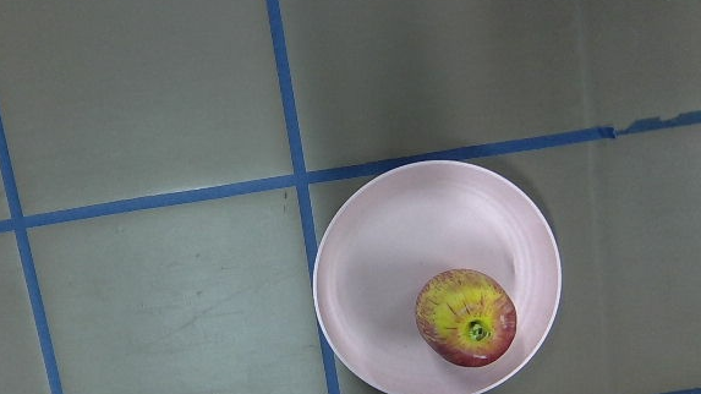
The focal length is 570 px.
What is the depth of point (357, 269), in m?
0.476
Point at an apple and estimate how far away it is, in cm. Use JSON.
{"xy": [465, 313], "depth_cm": 41.1}
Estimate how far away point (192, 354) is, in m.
0.494
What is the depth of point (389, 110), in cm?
46.3
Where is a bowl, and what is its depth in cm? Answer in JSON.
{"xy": [425, 219], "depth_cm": 47.1}
